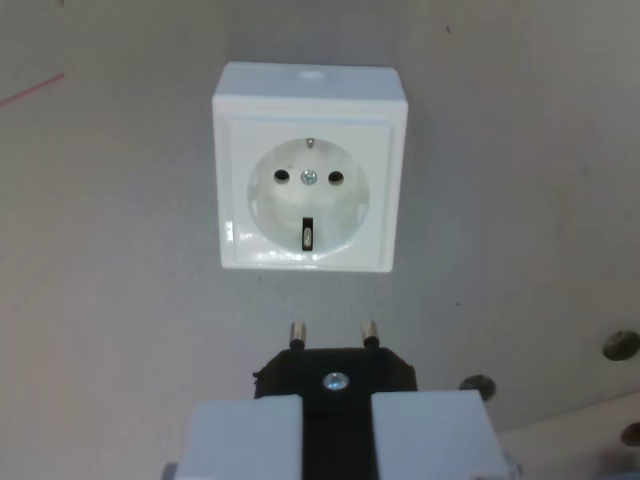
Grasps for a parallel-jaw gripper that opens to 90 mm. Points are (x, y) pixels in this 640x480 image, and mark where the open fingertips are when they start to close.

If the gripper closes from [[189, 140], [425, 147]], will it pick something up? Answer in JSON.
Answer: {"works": true}

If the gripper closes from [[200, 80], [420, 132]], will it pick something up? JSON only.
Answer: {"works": true}

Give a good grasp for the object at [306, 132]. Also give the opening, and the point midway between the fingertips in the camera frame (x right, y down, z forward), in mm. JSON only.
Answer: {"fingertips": [[193, 160], [421, 163]], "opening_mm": 82, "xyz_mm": [-5, -33, 220]}

